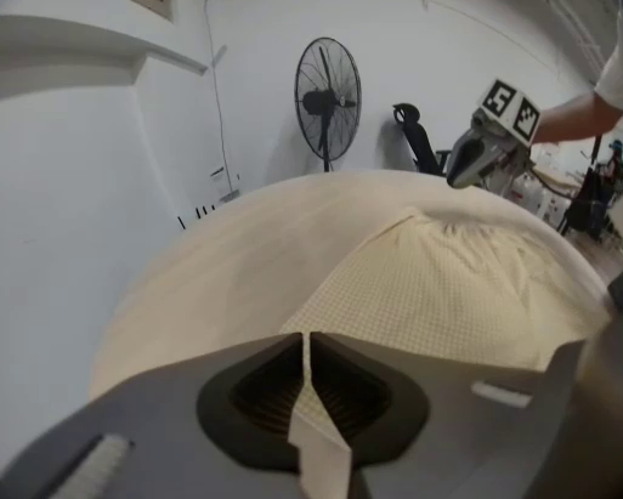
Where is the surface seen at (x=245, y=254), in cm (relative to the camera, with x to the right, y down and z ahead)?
(-11.4, 0.9, 30.6)

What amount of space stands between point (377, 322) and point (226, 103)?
166.9 cm

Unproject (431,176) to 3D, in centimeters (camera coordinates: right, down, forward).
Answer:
(42.3, -25.3, 55.3)

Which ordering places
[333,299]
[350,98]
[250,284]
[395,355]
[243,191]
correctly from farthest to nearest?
[243,191] → [350,98] → [250,284] → [333,299] → [395,355]

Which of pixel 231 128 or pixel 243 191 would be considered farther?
pixel 243 191

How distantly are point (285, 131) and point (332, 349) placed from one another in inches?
62.55

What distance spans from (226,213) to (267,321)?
35.4 cm

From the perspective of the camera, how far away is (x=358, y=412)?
0.222 ft

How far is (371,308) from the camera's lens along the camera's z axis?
0.201 m

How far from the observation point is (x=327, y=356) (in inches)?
3.50

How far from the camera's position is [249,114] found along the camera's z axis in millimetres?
1179

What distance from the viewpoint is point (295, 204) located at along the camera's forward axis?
0.439 m

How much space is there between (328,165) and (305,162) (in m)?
0.305

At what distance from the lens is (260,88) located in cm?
107.0

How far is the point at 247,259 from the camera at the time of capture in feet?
0.971

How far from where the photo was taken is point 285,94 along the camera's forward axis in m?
1.126

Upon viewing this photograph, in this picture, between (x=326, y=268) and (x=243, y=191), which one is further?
(x=243, y=191)

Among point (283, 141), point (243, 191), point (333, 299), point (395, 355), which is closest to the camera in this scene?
point (395, 355)

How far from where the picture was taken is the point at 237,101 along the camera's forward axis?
1101 millimetres

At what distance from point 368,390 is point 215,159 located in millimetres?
1473

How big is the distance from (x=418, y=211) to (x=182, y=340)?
47.1 cm

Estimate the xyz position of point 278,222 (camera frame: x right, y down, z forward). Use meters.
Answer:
(-0.069, -0.056, 0.378)
